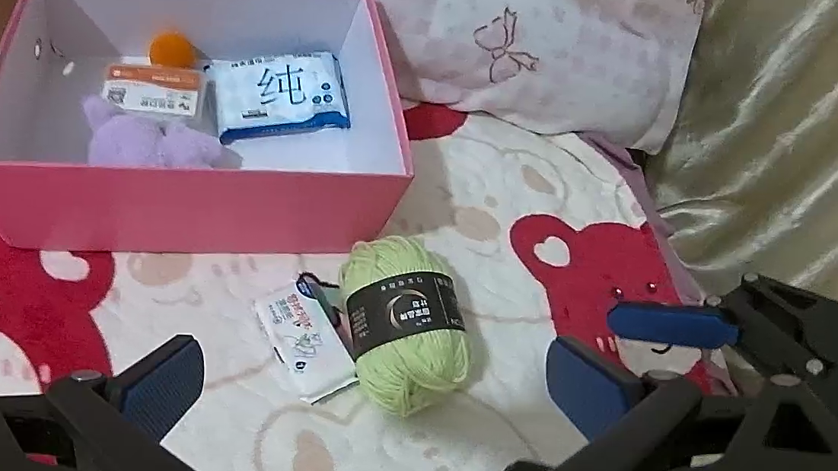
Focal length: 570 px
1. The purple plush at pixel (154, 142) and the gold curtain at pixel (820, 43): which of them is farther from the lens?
The gold curtain.
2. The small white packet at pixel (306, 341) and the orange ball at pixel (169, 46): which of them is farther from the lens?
The orange ball.
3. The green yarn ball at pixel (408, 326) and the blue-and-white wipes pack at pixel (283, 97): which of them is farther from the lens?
The blue-and-white wipes pack.
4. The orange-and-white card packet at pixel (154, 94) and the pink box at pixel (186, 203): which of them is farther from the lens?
The orange-and-white card packet.
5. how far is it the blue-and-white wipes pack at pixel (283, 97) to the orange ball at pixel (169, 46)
109 mm.
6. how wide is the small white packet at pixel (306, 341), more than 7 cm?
No.
